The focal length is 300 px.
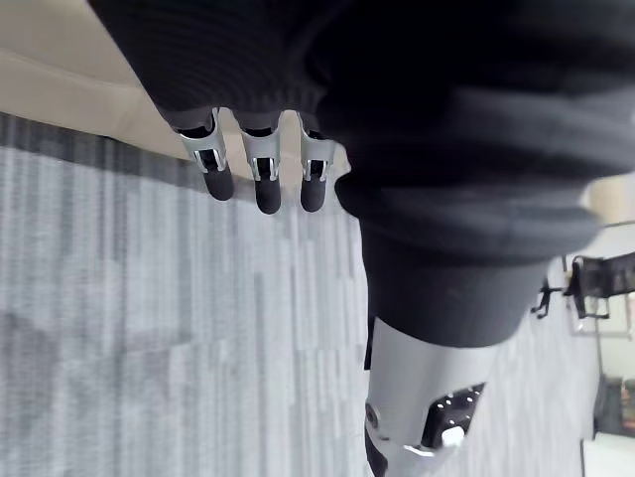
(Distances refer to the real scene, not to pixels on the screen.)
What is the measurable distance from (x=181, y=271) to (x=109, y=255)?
0.420 feet

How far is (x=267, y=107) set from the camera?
8.0 centimetres

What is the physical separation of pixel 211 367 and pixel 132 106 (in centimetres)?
50.6

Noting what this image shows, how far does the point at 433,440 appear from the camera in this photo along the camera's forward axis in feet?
0.23

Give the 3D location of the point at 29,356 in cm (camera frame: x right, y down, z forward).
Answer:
(-44.9, 16.4, 45.2)

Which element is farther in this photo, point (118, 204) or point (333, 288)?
point (333, 288)

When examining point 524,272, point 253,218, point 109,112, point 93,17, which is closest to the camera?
point 524,272

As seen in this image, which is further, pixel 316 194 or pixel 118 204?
pixel 118 204

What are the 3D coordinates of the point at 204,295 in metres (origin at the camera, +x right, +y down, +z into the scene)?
(-0.265, 0.105, 0.660)

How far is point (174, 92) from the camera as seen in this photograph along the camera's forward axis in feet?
0.26

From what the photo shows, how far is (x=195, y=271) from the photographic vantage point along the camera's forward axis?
65.4cm

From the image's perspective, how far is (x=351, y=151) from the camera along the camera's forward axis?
6.1 centimetres

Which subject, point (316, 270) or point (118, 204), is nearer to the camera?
point (118, 204)

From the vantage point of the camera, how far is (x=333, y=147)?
0.14 m

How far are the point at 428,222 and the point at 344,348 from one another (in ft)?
3.08

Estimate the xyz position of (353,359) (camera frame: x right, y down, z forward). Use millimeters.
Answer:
(91, 356, 958)

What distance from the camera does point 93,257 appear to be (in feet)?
1.75

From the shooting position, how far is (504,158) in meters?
0.05

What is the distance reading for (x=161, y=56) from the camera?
0.07 metres

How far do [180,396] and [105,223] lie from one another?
358 millimetres

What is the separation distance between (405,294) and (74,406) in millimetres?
640

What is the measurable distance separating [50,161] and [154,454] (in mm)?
546

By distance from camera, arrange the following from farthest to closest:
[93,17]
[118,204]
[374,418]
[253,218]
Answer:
[253,218]
[118,204]
[93,17]
[374,418]
